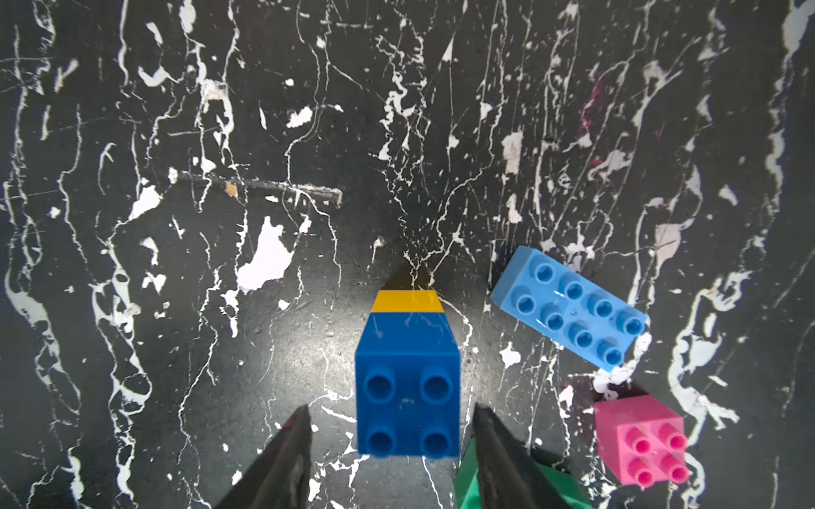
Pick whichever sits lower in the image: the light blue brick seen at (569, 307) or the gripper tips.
In the image, the gripper tips appear lower than the light blue brick seen at (569, 307).
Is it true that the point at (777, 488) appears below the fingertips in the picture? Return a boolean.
True.
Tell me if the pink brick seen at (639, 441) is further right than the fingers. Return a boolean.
True
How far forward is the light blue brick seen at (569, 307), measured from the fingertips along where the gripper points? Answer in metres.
About 0.051 metres along the axis.
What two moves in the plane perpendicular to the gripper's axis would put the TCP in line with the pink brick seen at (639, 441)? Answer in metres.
The gripper should go 0.119 metres to the right and 0.050 metres down.
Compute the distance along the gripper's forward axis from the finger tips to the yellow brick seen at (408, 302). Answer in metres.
0.049 metres ahead.
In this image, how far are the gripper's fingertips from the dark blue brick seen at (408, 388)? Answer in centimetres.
Looks like 2.0 centimetres.
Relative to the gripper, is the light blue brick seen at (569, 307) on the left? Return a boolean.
False
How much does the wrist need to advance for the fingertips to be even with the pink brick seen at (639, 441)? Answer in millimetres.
26 millimetres in the pointing direction.
